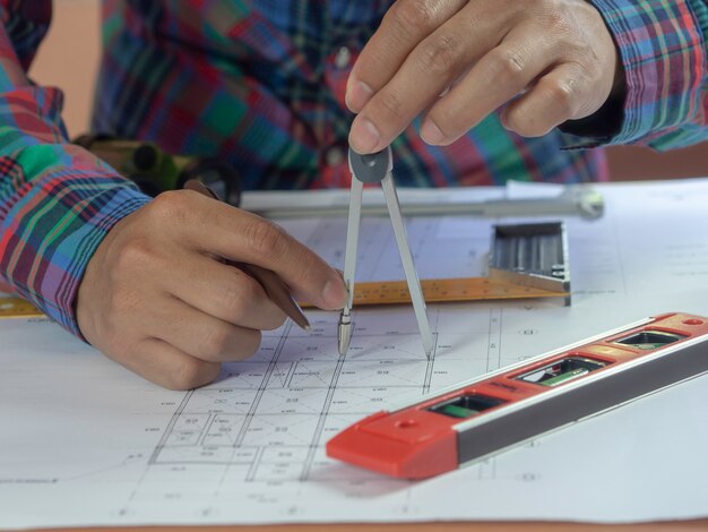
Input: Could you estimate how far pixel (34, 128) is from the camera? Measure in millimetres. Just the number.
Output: 1056
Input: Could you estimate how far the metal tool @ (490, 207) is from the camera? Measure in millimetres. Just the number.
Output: 1189
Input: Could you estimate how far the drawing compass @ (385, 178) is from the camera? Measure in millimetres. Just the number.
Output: 897
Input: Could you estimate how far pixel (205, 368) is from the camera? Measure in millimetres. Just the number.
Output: 896
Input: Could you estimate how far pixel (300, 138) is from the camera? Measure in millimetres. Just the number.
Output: 1335
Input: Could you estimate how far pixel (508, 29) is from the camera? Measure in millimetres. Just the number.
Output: 911
